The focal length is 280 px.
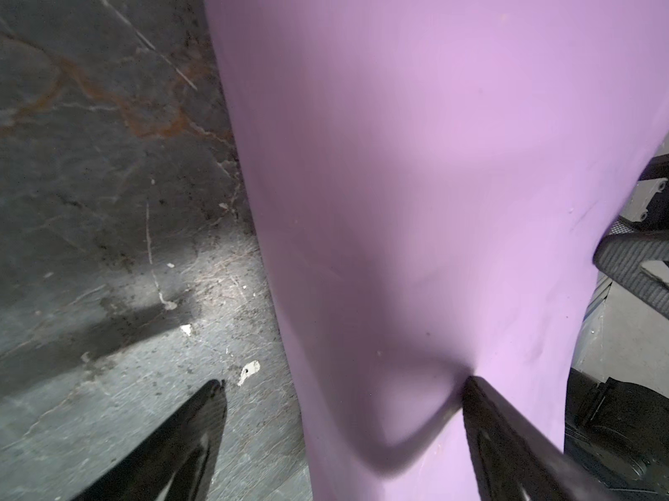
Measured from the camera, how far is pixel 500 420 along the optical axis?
0.242 ft

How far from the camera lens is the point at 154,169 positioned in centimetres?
9.1

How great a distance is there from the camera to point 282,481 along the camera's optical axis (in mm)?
179

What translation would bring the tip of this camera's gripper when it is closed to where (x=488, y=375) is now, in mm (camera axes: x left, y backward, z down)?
(-55, -7, -4)

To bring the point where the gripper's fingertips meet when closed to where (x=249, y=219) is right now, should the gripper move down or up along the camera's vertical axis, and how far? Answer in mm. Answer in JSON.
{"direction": "up", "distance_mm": 59}

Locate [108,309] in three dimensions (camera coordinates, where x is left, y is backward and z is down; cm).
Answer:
(7.6, -9.8, 1.8)

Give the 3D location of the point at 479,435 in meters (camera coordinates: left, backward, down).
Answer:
(-0.043, -0.083, 0.050)

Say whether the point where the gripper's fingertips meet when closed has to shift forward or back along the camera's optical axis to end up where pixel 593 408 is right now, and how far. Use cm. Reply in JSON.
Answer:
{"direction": "forward", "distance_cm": 23.7}

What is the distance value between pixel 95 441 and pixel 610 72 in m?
0.194

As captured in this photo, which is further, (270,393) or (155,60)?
(270,393)

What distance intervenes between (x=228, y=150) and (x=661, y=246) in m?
0.163

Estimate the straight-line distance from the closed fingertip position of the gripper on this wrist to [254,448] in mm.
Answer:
92

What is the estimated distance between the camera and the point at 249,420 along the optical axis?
148 mm

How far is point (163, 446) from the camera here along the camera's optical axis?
0.221ft

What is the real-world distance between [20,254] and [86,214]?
1.9 cm

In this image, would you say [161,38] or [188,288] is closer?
[161,38]

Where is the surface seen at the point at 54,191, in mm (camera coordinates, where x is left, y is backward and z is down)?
(79, -81, -16)

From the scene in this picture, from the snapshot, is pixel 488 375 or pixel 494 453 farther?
pixel 488 375

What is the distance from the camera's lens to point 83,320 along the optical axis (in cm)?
9.6

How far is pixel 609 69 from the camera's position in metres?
0.061

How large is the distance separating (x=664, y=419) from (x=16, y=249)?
50.5 cm

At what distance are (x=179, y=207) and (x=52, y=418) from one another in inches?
3.14

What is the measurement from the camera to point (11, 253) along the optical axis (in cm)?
8.1

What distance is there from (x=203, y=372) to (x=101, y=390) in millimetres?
34

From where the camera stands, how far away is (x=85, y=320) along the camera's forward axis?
0.096 m

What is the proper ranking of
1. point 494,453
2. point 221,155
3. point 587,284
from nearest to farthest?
1. point 494,453
2. point 221,155
3. point 587,284

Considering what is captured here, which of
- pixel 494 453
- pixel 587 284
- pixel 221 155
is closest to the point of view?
pixel 494 453
